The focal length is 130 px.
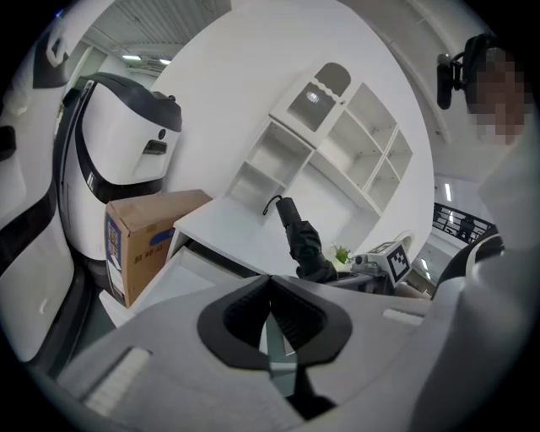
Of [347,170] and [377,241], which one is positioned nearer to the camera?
[347,170]

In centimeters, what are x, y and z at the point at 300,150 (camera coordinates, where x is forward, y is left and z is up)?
(71.6, -18.4, 39.0)

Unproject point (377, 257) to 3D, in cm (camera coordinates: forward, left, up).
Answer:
(18.4, -19.4, -7.9)

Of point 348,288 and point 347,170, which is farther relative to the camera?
point 347,170

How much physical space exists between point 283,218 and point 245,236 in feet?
1.01

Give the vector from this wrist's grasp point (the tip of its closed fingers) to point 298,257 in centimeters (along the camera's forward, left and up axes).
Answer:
(10.0, -4.0, -2.1)

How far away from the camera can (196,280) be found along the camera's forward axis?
1.328 ft

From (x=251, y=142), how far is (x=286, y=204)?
0.51 m

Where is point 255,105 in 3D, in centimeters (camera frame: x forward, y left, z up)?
(72.3, 10.7, 76.7)

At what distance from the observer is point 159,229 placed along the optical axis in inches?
15.16

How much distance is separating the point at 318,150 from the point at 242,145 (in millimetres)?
504

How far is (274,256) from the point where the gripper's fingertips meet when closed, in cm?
41.1

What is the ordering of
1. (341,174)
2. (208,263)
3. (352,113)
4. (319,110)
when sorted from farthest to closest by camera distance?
(352,113), (341,174), (319,110), (208,263)

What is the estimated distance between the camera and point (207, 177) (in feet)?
2.79

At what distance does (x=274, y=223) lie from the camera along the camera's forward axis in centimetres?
95.1

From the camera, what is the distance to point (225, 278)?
443 mm

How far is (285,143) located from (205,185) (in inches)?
25.03

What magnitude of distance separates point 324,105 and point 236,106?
58.5cm

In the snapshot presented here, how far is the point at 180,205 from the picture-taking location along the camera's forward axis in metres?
0.53

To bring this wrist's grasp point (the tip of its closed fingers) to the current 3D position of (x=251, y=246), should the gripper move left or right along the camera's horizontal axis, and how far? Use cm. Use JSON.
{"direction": "left", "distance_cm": 8.0}

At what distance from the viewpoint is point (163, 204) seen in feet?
1.44

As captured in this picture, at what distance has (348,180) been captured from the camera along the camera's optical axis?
0.70 m

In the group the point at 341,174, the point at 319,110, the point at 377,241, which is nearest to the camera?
the point at 319,110

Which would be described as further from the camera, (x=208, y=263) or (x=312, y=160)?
(x=312, y=160)

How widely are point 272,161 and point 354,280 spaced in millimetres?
856

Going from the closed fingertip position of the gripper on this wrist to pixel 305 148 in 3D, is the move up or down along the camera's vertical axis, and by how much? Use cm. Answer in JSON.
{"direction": "up", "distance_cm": 42.5}

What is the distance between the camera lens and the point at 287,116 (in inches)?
21.64
